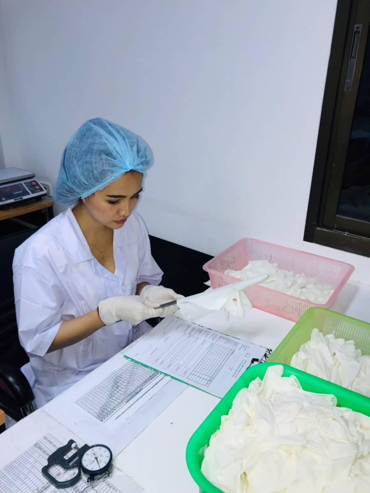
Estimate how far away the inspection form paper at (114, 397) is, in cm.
96.2
